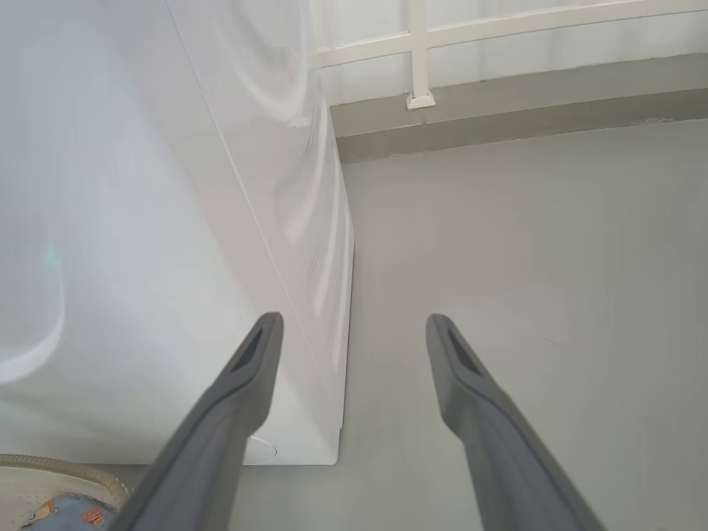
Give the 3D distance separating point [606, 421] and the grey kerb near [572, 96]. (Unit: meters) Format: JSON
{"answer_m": 0.770}

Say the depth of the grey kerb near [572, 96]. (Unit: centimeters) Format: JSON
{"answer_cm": 85.4}

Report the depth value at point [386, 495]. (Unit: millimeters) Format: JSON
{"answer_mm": 374}

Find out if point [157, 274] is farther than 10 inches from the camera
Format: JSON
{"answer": false}

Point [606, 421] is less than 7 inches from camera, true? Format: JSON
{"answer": false}

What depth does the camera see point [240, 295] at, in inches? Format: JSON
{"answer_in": 7.7}

